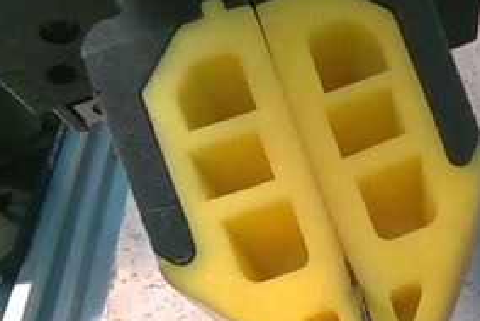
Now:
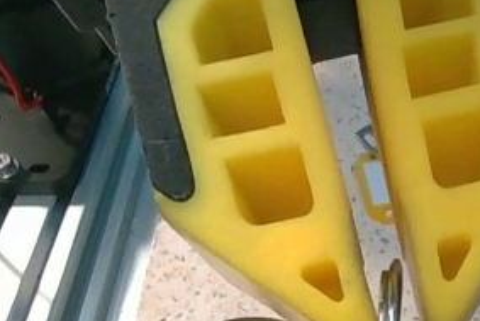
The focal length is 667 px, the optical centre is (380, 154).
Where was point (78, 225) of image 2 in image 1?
[26, 303]
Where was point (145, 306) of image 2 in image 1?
out of view
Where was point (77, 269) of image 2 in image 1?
out of view
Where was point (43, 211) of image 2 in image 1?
out of view
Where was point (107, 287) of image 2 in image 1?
out of view
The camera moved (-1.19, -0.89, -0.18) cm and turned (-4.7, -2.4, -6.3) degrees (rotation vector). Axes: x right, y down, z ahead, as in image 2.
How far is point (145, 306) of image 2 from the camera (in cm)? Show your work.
Match in image 1: out of view, so can't triangulate
Depth ≈ 30.6 cm
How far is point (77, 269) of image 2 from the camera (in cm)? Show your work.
Match in image 1: out of view, so can't triangulate
Depth ≈ 32.3 cm
